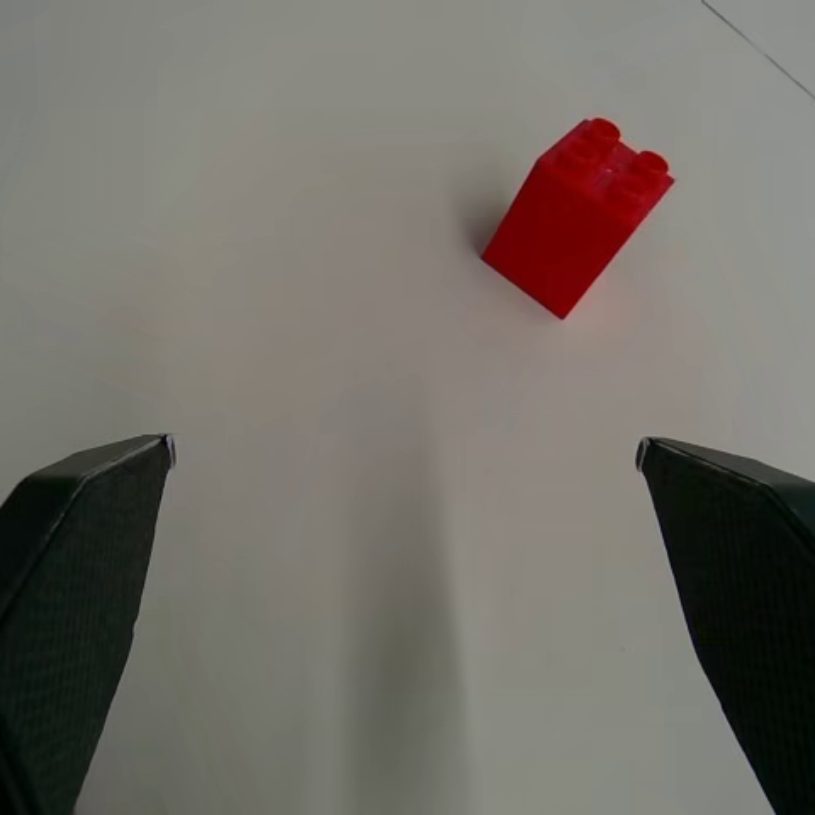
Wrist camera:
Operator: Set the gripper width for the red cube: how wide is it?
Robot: roughly 1.3 inches
